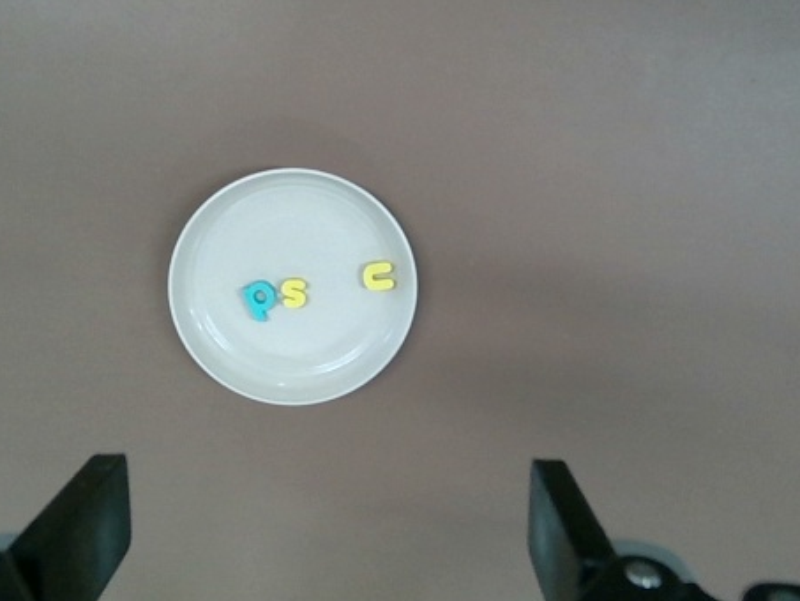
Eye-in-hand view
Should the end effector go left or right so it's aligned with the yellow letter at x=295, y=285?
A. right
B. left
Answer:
B
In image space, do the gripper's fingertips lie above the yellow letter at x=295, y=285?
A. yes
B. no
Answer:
B
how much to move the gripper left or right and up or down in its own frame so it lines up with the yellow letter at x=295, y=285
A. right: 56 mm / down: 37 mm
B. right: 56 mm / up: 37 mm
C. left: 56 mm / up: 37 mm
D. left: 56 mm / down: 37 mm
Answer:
D
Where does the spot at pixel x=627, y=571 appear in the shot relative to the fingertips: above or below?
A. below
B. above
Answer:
A
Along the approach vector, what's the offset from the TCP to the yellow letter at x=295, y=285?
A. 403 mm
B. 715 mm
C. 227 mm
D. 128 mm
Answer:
A
